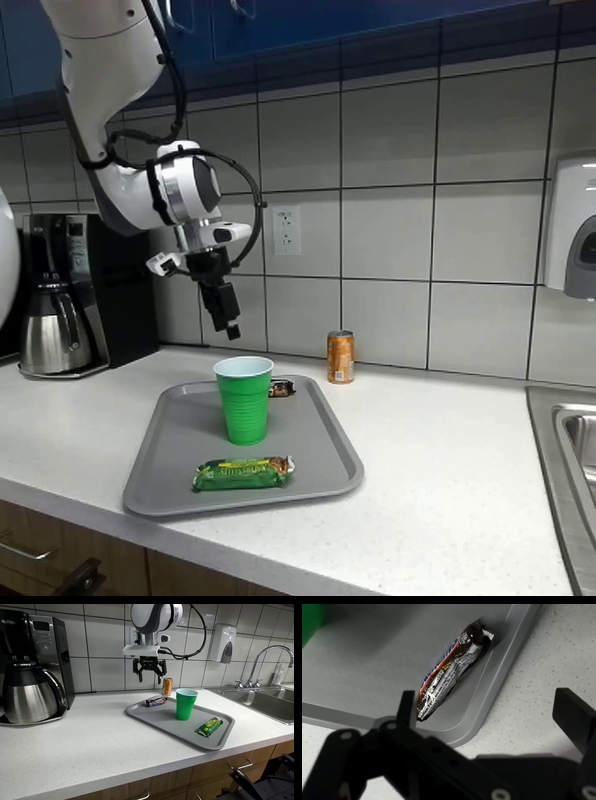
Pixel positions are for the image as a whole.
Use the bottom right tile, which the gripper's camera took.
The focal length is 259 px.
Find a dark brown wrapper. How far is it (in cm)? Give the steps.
Location: (452, 670)
Edges: (438, 661), (459, 680)
Size in pixels = sqrt((459 - 438)**2 + (680 - 661)**2) = 28 px
Physical size ~ 3.1 cm
Depth = focal length * physical size / size in pixels = 259 * 3.1 / 28 = 28.7 cm
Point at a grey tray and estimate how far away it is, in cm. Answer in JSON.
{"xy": [496, 677], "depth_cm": 28.2}
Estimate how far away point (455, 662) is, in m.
0.263
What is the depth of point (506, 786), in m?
0.074
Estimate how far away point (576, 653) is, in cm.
27.4
